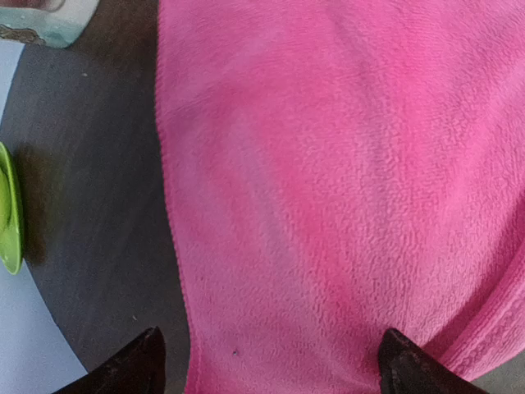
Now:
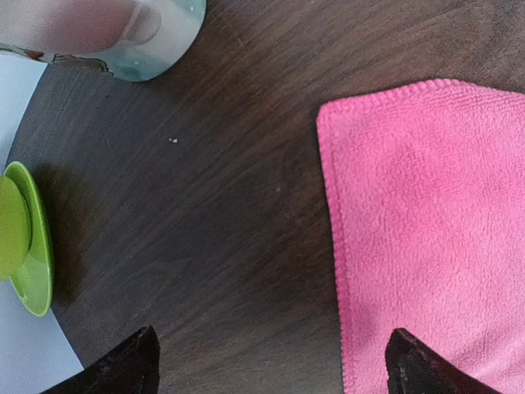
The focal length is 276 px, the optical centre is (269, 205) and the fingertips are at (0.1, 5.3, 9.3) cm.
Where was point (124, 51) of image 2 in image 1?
[44, 18]
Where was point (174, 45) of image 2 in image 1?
[81, 9]
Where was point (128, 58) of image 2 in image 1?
[49, 24]
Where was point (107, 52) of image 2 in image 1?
[33, 21]
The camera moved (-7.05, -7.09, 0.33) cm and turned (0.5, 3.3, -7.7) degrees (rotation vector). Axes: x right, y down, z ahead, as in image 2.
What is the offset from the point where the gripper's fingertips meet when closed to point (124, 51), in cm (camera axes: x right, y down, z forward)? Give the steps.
Match in image 1: (44, 18)
Lens distortion: too large to triangulate
Depth: about 10.0 cm
Right of the camera: about -6.6 cm
Down from the camera: about -6.9 cm
From the fingertips = (right, down, depth) - fingertips = (-6.6, -6.9, 10.0) - (0.1, 5.3, 9.3) = (-6.7, -12.2, 0.7) cm
Between the fingers? no
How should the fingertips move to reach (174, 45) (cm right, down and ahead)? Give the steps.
Match in image 1: (81, 9)
Lens distortion: too large to triangulate
Depth: about 11.8 cm
Right of the camera: about -4.8 cm
Down from the camera: about -8.1 cm
From the fingertips = (right, down, depth) - fingertips = (-4.8, -8.1, 11.8) - (0.1, 5.3, 9.3) = (-4.9, -13.4, 2.5) cm
Between the fingers? no
